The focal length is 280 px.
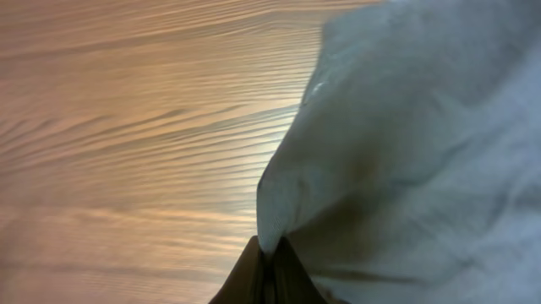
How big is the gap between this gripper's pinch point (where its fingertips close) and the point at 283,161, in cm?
20.1

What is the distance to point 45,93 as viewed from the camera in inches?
14.28

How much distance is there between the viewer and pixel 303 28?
0.30 m

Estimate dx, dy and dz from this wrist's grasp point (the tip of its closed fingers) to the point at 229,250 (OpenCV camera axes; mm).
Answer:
(-44, 79, 219)

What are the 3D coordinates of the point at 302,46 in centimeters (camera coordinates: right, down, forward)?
(3.7, -11.4, 29.7)

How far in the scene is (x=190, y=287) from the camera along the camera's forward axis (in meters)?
0.32

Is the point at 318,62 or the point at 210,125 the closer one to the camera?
the point at 318,62

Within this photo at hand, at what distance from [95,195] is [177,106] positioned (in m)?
0.16

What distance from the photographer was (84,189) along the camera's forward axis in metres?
0.35

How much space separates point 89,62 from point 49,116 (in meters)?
0.09

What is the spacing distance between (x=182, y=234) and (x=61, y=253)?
0.582 feet

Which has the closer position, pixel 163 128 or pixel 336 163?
pixel 336 163

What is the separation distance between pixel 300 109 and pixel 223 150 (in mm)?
99

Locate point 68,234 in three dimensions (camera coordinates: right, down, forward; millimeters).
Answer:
(-262, 109, 356)

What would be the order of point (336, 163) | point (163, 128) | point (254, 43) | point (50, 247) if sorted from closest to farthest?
1. point (336, 163)
2. point (254, 43)
3. point (163, 128)
4. point (50, 247)

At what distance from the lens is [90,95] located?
0.35m

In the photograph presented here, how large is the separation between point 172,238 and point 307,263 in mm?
160

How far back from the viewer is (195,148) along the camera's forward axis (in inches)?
12.64

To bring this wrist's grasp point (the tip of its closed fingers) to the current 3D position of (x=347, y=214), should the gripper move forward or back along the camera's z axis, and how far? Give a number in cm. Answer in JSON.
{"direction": "forward", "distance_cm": 18.7}

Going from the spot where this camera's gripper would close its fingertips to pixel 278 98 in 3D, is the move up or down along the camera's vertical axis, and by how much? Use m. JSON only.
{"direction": "up", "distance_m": 0.093}

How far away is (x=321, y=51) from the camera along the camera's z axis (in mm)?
290

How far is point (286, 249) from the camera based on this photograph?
0.265 ft

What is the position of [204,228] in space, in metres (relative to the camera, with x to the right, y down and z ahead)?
(-0.074, 0.090, 0.319)

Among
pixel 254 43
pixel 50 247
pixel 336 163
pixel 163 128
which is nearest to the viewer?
pixel 336 163

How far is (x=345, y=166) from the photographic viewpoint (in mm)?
280

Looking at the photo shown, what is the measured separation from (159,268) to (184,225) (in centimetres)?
6.3

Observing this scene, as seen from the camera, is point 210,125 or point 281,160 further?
point 210,125
